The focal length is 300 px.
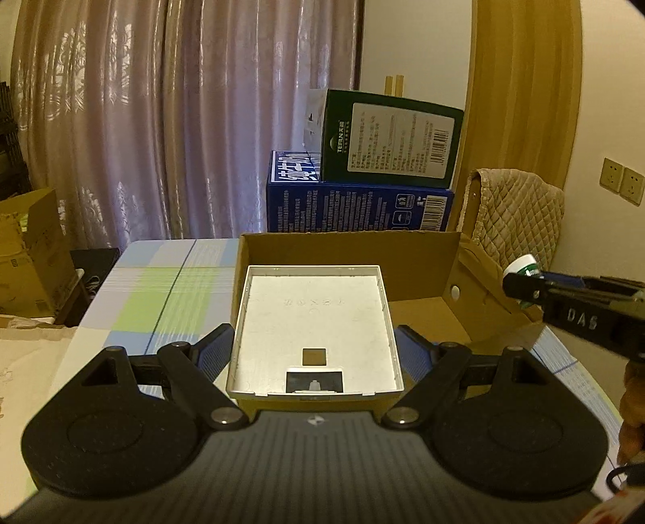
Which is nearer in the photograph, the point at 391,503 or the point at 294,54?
the point at 391,503

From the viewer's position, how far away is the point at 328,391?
0.382 feet

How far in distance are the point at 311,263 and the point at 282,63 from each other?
112.8 centimetres

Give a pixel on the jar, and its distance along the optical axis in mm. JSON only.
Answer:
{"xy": [524, 266], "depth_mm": 188}

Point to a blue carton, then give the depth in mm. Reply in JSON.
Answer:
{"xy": [358, 208], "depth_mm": 420}

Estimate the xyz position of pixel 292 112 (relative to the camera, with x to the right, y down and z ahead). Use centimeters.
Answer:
(-10.6, -64.7, 125.2)

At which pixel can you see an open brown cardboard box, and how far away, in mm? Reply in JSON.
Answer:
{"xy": [347, 248], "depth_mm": 413}

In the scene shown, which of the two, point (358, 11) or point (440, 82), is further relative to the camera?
point (358, 11)

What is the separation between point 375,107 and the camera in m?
0.351

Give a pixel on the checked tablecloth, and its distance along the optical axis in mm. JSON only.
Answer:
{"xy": [161, 302], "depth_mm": 440}

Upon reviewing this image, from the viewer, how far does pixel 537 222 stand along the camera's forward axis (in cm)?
69.7

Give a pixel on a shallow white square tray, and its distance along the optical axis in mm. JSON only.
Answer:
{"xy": [315, 306], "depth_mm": 163}

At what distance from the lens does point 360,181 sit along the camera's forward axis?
0.404 m

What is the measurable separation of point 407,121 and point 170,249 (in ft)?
1.666

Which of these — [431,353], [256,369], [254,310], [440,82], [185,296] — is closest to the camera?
[431,353]

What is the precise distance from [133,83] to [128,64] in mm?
103

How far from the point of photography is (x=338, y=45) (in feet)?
3.741

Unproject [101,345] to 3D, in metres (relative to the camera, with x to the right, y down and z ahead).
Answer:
(-0.309, 0.129, 0.341)

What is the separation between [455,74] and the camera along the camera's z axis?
1.909 ft

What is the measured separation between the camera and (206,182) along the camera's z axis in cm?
133.6

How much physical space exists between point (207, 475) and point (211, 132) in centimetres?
139.9

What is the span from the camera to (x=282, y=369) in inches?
5.12

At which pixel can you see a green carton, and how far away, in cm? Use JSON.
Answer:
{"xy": [391, 141], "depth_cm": 37.7}
